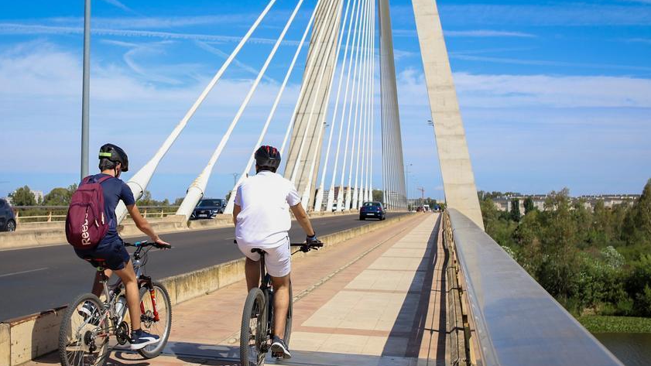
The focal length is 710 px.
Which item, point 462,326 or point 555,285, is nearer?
point 462,326

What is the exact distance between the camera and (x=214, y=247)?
19.6 metres

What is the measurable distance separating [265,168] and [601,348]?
3808mm

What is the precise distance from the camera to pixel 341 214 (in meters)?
62.1

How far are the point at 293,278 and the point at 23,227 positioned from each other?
65.3ft

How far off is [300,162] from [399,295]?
34.8 meters

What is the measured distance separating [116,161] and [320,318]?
10.5 ft

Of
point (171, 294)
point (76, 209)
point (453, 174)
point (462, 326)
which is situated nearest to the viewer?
point (76, 209)

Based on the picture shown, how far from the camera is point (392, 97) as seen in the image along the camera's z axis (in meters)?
62.2

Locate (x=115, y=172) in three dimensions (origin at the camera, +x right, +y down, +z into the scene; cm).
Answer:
(-154, -7, 518)

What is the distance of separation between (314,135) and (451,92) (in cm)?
2544

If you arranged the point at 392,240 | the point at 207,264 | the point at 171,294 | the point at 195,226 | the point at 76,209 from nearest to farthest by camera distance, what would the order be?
the point at 76,209
the point at 171,294
the point at 207,264
the point at 392,240
the point at 195,226

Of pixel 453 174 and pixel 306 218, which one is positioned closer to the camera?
pixel 306 218

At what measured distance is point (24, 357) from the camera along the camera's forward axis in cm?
522

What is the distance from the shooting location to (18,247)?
1825 centimetres

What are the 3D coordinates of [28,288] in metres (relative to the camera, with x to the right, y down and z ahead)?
(-4.27, 1.51, 10.13)

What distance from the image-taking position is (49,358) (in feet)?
17.7

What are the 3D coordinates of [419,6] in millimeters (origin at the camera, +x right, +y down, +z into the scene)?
(2617, -4930, 19707)

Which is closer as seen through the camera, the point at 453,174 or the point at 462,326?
the point at 462,326

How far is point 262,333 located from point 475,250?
1.60 meters

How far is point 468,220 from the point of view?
9897 mm

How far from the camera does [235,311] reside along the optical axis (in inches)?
317

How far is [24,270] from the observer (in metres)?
12.7
